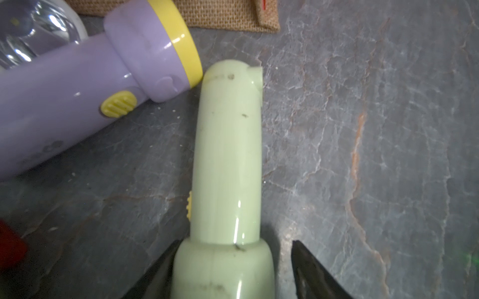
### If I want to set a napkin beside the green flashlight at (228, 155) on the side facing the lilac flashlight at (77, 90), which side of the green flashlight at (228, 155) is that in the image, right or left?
Left

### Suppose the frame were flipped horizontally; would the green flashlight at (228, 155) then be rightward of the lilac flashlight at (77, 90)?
No

